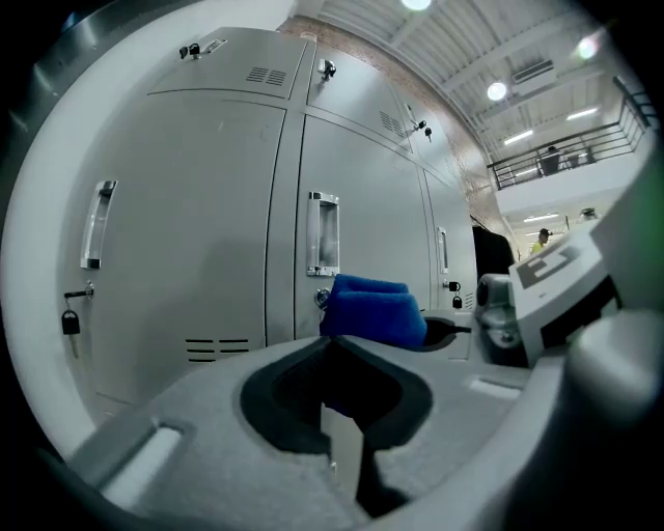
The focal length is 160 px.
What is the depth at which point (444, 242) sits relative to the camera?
1.053 feet

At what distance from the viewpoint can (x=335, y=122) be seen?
21.7 centimetres

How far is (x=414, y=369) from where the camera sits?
0.06 metres

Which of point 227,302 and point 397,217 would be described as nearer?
point 227,302

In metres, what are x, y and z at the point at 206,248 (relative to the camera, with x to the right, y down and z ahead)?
(-0.127, -0.015, 0.133)

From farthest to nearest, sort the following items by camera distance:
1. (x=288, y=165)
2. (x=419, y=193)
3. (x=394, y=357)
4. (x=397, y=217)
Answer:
1. (x=419, y=193)
2. (x=397, y=217)
3. (x=288, y=165)
4. (x=394, y=357)

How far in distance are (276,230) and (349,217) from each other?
3.89 inches

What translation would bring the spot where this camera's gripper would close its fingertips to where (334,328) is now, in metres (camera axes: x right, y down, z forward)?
(-0.007, -0.005, 0.002)

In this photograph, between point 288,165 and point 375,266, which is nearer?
point 288,165

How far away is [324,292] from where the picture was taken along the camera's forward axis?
0.18 m

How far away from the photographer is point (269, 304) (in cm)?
15.6

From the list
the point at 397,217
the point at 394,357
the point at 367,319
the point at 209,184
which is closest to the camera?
the point at 394,357

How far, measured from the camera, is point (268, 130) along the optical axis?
0.17 metres

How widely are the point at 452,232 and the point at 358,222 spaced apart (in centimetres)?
31.0

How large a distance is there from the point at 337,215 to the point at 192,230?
0.557 feet

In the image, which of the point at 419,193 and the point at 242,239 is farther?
the point at 419,193

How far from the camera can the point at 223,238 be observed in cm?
14.1

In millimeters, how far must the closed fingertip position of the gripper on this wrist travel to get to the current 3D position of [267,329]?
90

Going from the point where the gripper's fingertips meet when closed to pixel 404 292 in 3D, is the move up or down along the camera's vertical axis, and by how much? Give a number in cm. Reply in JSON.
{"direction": "up", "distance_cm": 3.0}

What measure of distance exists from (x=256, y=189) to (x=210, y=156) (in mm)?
76

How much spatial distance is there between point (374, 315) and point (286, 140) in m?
0.24

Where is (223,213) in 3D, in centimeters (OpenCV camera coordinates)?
(-11.5, -5.4, 14.2)

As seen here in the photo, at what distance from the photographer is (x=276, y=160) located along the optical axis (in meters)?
0.17

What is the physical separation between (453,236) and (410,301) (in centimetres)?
36.9

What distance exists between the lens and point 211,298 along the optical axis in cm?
13.1

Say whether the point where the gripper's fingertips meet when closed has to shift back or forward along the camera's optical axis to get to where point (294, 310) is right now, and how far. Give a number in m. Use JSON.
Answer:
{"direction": "forward", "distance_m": 0.056}

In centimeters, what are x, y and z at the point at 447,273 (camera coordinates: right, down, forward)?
(26.8, 2.2, 31.7)
